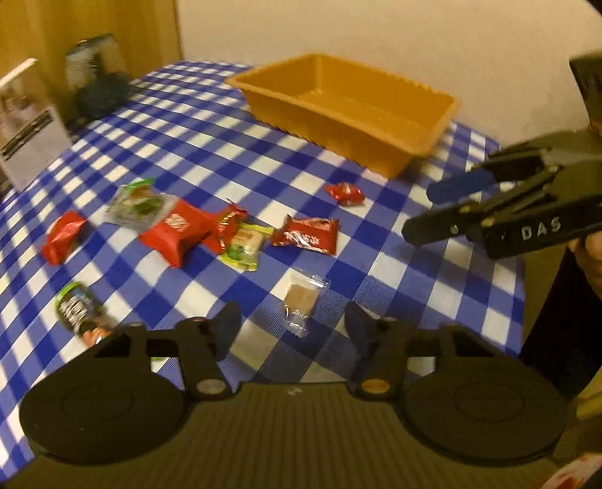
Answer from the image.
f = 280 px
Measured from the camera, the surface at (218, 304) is 8.0 in away.
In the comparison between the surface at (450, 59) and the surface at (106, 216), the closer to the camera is the surface at (106, 216).
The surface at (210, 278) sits 8.6 in from the camera.
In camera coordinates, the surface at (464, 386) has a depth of 2.1 in.
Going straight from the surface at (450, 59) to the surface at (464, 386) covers 19.1 in.
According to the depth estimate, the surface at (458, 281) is 8.4 in from the camera.
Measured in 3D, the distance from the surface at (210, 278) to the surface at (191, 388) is 6.5 in.
